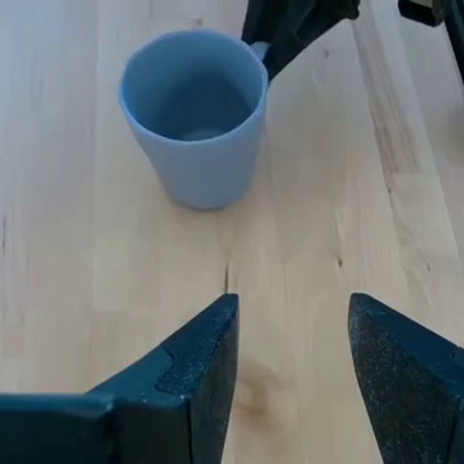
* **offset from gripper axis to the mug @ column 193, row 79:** 0.052m left; 0.059m up.
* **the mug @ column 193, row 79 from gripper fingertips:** 0.225m.
